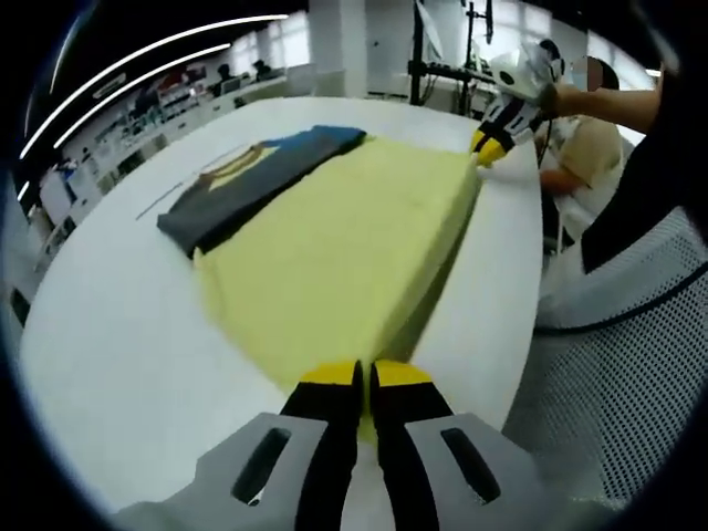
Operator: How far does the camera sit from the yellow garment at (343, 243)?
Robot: I'd estimate 8.3 in.
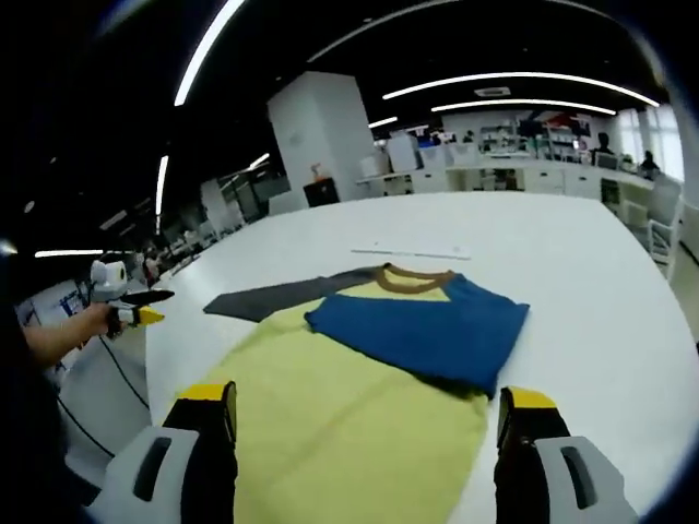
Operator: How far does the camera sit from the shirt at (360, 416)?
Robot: I'd estimate 7.6 in.
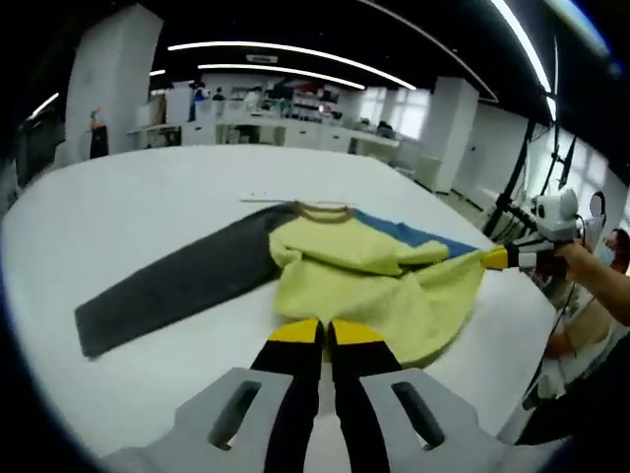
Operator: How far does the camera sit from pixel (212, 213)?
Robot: I'd estimate 14.2 in.
